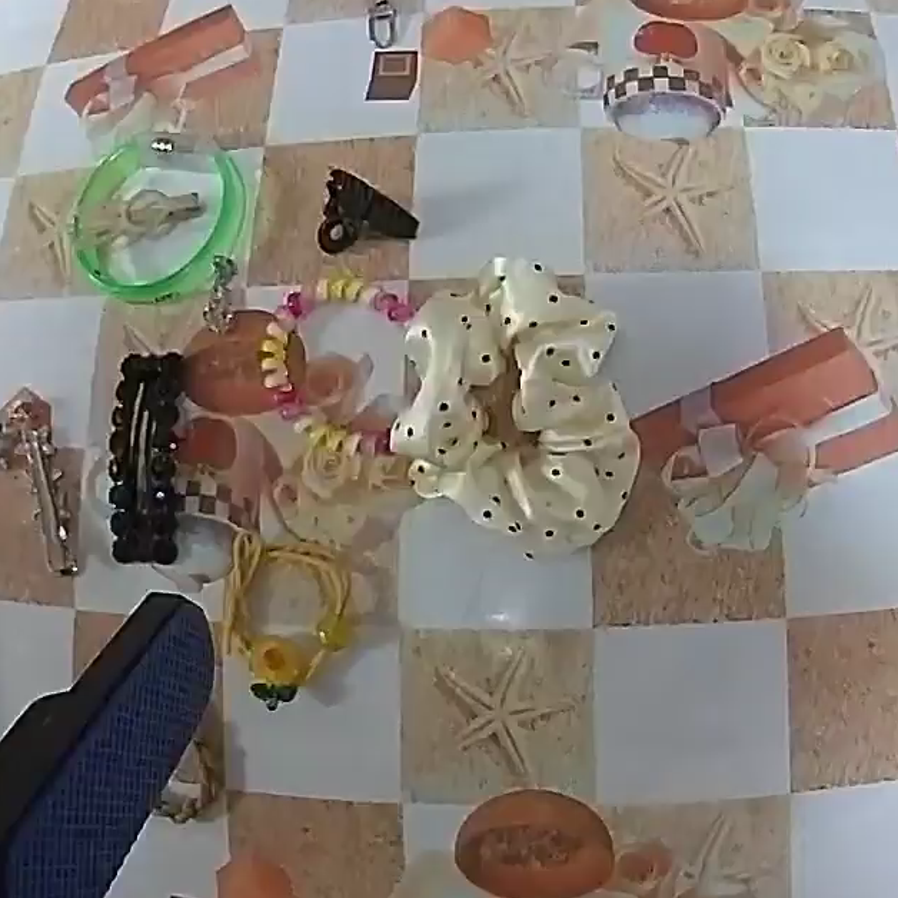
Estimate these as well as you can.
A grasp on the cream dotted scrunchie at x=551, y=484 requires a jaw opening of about 8.8 cm.
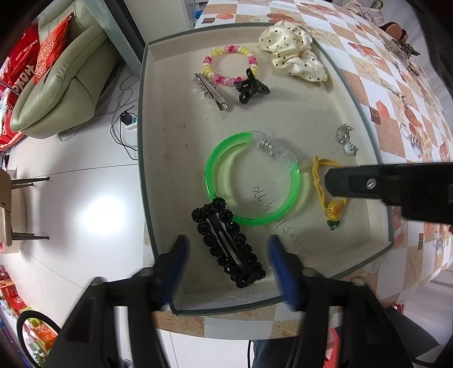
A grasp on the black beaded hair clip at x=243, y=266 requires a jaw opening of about 3.0 cm.
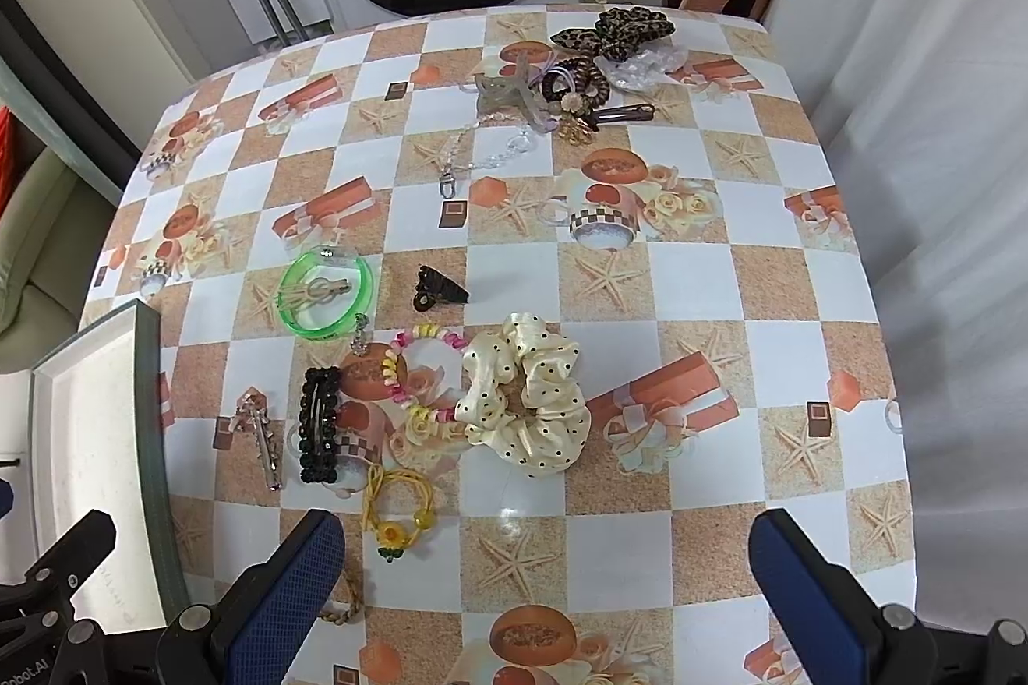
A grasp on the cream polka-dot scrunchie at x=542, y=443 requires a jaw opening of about 8.8 cm.
